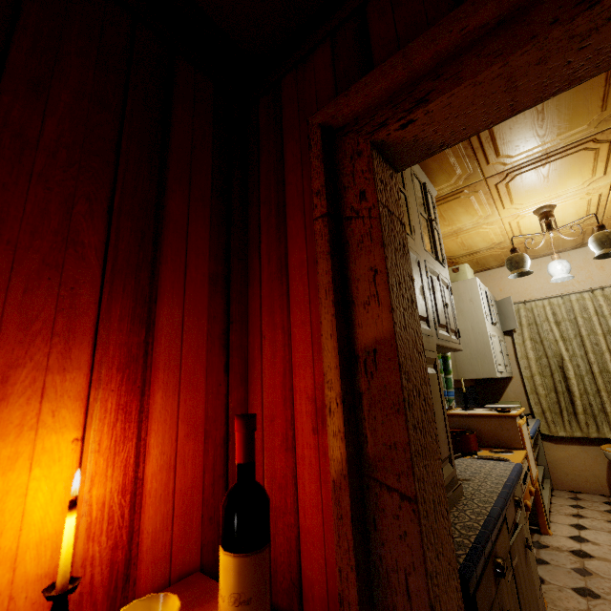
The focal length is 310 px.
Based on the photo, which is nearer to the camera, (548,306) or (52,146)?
(52,146)

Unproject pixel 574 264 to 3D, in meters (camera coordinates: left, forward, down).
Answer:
(-3.51, 3.99, -0.53)

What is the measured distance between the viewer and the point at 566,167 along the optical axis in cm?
242

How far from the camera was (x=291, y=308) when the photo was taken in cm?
118

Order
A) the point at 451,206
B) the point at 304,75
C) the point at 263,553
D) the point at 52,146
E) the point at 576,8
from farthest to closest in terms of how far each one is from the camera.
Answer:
1. the point at 451,206
2. the point at 304,75
3. the point at 52,146
4. the point at 576,8
5. the point at 263,553

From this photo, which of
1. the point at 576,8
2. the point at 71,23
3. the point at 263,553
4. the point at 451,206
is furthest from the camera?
the point at 451,206

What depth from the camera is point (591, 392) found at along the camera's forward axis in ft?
12.0

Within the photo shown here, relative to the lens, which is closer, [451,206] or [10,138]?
[10,138]

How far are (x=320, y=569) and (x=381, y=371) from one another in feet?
2.10

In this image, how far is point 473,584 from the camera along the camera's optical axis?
878mm

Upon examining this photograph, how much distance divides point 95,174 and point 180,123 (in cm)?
48

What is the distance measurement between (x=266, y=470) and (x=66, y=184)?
1.13 metres

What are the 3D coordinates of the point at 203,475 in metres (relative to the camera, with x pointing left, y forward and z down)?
(0.34, 1.04, 0.58)

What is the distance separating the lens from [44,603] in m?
0.69

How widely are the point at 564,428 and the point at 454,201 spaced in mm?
3145

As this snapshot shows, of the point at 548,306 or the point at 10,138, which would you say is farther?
the point at 548,306

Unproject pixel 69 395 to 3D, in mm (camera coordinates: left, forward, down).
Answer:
(619, 801, 236)

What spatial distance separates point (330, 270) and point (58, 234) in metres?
0.78

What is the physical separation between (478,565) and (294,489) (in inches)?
24.0

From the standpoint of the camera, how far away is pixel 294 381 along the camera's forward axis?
1.11 meters

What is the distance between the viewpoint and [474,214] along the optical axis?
3031 millimetres

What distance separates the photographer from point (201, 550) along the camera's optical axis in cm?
98

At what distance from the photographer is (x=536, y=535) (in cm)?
269
